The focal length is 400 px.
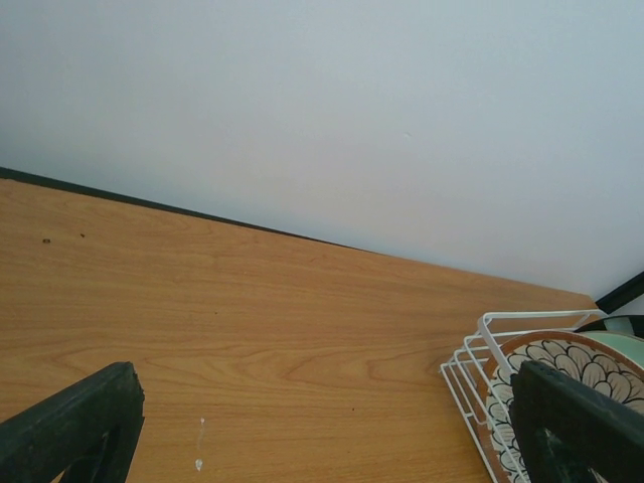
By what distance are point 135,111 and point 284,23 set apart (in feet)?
0.592

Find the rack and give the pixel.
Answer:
(473, 372)

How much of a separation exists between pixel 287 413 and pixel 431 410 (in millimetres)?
186

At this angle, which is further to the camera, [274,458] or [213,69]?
[213,69]

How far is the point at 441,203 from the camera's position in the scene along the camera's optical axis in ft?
1.951

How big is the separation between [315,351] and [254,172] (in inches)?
9.10

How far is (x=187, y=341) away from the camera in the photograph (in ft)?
1.252

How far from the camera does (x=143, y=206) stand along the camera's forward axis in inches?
18.58

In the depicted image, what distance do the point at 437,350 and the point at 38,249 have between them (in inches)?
18.98

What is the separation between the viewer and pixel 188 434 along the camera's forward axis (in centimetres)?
32.5

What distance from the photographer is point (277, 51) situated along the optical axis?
394mm

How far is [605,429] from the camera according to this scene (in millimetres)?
63

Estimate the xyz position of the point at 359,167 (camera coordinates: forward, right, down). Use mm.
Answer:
(519, 54, -99)

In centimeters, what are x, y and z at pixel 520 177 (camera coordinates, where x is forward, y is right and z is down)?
(58.4, 30.2, -9.7)

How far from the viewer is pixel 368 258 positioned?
609 millimetres

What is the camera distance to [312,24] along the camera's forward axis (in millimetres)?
380

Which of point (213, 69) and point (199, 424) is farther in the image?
point (213, 69)

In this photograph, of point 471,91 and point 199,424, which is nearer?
point 199,424
